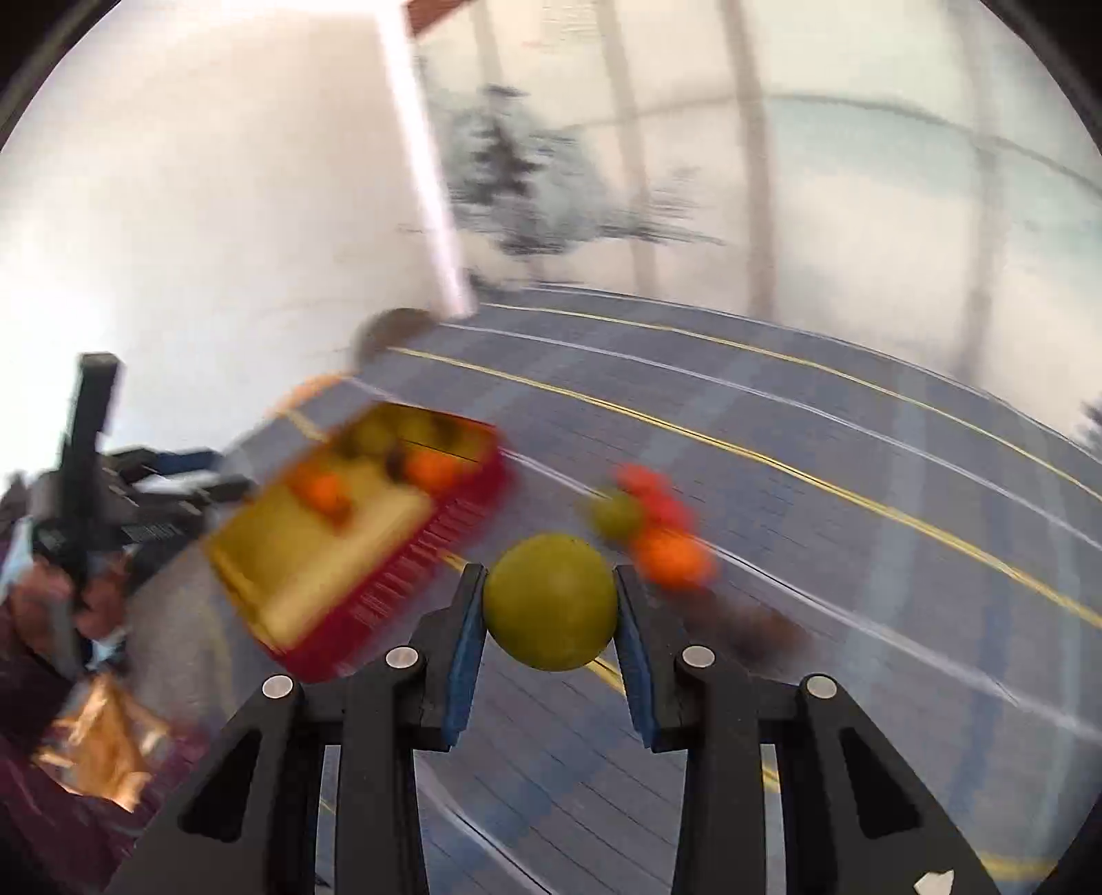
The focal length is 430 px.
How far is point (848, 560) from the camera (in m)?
0.231
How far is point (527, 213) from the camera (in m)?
1.378
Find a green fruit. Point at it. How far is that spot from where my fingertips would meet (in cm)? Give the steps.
Where the fingertips would meet: pixel (551, 583), depth ≈ 12.9 cm
Green fruit: pixel (549, 595), depth ≈ 10.1 cm
Ahead = object depth - fingertip depth = 10.1 - 12.9 = -2.8 cm
Right of the fingertips ≈ -0.1 cm
Down from the fingertips ≈ -0.5 cm
Straight-line distance = sqrt(ahead^2 + right^2 + down^2) = sqrt((-2.8)^2 + (-0.1)^2 + (-0.5)^2) = 2.8 cm
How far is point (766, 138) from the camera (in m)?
0.582
